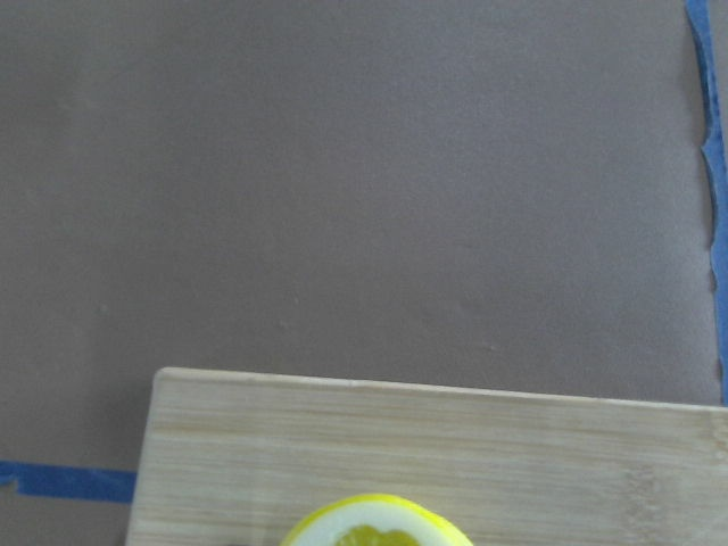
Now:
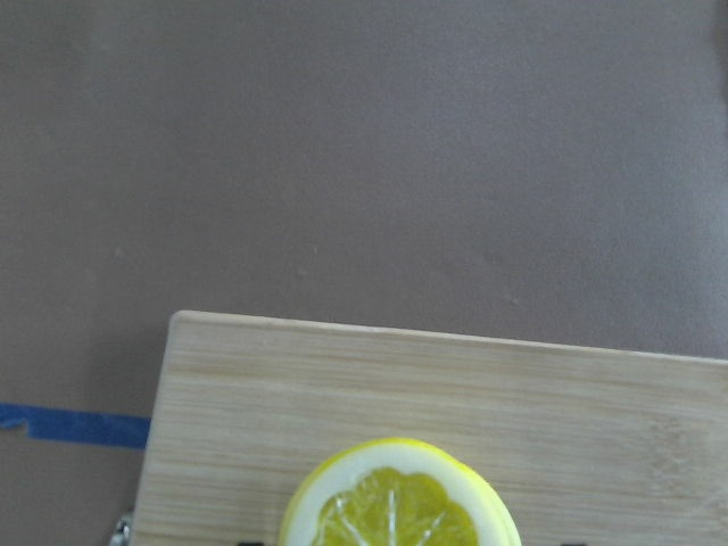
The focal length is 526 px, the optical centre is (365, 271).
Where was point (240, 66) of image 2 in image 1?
[222, 121]
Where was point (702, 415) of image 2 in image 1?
[674, 461]
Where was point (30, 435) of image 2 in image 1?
[19, 491]
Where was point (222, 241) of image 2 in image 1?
[205, 295]
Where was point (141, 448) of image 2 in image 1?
[128, 505]
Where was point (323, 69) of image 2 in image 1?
[302, 122]
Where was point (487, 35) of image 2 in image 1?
[461, 85]
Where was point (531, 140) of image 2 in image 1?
[506, 188]
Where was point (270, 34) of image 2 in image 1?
[250, 89]
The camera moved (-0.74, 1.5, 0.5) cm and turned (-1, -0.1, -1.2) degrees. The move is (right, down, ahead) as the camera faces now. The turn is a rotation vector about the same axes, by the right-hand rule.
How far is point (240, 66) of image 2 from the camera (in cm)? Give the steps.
Match in image 1: (222, 121)
Lens distortion: small
Corrected for the turn = (222, 121) rotated by (1, 0.1, 1.2) degrees = (226, 108)
Parallax in y = 108 - 66 = 42 px
Pixels from centre = 108 - 271 = -163 px
Depth = (focal length · move down - pixels from centre · move ahead) / parallax = (526 · 1.5 - (-163) · 0.5) / 42 = (789 - (-81.5)) / 42 = 870.5 / 42 = 20.7 cm
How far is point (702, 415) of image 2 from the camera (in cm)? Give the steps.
Match in image 1: (674, 461)
Lens distortion: small
Corrected for the turn = (674, 461) rotated by (1, 0.1, 1.2) degrees = (669, 457)
Parallax in y = 457 - 415 = 42 px
Pixels from centre = 457 - 271 = 186 px
Depth = (focal length · move down - pixels from centre · move ahead) / parallax = (526 · 1.5 - 186 · 0.5) / 42 = (789 - 93) / 42 = 696 / 42 = 16.6 cm
